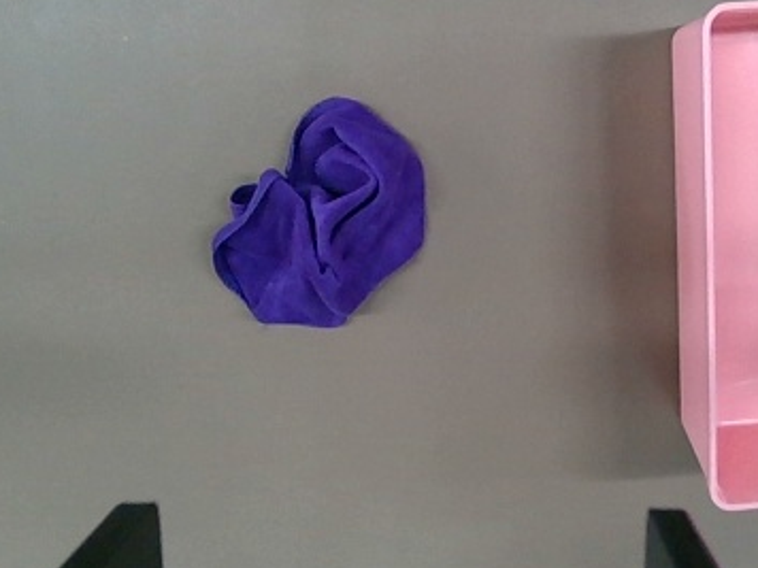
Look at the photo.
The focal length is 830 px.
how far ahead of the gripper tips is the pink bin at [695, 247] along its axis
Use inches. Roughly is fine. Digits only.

15

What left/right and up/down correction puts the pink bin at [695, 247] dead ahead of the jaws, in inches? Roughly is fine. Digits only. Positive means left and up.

[-6, 0]

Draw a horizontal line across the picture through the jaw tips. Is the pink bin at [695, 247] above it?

yes

